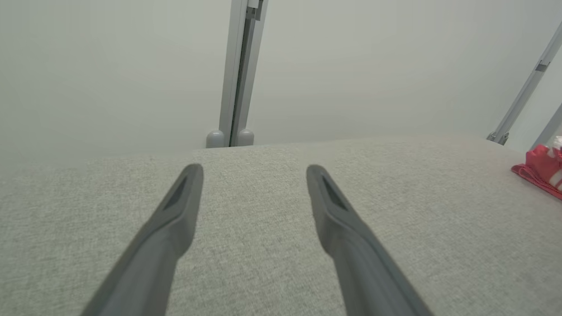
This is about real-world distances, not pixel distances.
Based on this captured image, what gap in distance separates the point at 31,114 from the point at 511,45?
122.7 cm

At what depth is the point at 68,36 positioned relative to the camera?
1.250 feet

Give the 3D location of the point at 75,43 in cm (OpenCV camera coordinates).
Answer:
(-31.7, -17.7, 38.9)

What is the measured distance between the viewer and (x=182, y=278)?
0.150m

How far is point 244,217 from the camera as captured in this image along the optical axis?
0.202 m

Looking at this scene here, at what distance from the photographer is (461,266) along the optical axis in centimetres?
19.8

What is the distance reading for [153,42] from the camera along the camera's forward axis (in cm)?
43.9

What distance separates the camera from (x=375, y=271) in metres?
0.068

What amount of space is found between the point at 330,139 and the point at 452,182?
17.47 inches

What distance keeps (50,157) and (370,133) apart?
2.479ft

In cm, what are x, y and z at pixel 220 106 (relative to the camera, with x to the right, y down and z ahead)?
(-12.5, -10.5, 55.5)

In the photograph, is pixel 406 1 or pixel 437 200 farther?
pixel 406 1

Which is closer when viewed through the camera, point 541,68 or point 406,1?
point 406,1

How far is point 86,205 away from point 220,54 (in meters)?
0.386

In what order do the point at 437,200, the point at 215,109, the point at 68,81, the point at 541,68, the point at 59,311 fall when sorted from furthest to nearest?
the point at 541,68 > the point at 215,109 > the point at 68,81 > the point at 437,200 > the point at 59,311

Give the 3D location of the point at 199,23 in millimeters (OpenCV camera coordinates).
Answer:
(-139, -232, 455)

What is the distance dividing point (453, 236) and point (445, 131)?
84.4cm

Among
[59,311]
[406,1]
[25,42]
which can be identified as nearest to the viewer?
[59,311]

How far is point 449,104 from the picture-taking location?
87.4 cm

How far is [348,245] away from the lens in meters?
0.076

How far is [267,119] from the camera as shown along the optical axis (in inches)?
24.74

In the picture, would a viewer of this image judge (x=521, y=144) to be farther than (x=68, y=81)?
Yes

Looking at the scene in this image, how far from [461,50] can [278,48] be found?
556mm
